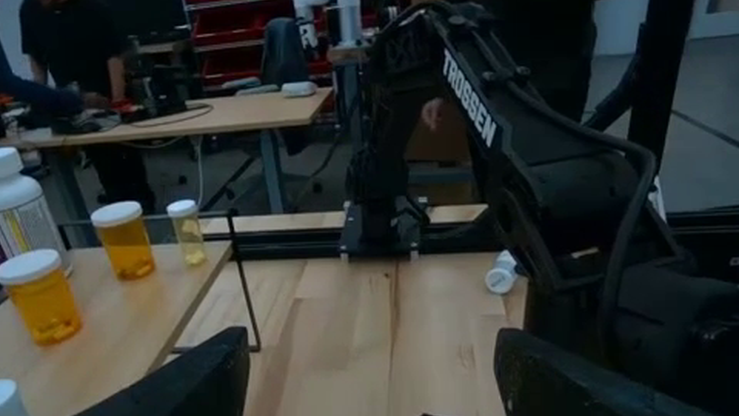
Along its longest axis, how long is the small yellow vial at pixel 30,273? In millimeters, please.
75 mm

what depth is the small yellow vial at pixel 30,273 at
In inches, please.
14.7 in

